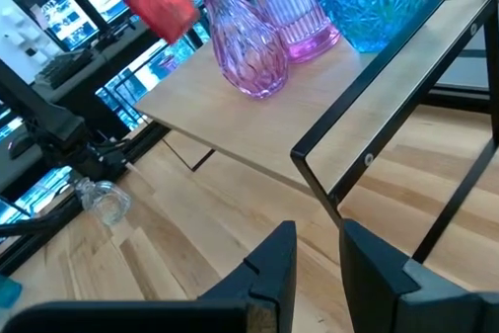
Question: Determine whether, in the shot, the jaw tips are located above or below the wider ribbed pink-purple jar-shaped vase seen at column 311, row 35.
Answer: In the shot, the jaw tips are below the wider ribbed pink-purple jar-shaped vase seen at column 311, row 35.

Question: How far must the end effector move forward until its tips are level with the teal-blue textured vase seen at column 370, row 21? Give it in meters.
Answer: 0.153 m in the pointing direction.

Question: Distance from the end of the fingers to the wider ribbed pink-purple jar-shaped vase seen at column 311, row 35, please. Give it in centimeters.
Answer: Roughly 22.6 cm.

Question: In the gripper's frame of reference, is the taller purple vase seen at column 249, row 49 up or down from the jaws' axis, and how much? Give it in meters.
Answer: The TCP, moving up or down in gripper coordinates to center on the taller purple vase seen at column 249, row 49, needs to go 0.062 m up.

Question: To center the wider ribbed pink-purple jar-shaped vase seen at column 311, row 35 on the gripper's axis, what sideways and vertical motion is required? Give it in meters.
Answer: You'd move 0.010 m to the right and 0.075 m up.

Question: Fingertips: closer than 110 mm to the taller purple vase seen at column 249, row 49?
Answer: no

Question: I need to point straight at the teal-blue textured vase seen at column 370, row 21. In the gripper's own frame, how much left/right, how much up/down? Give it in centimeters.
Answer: Aligning the claw with the teal-blue textured vase seen at column 370, row 21 in the end effector's frame takes 4.8 cm to the right and 8.0 cm up.

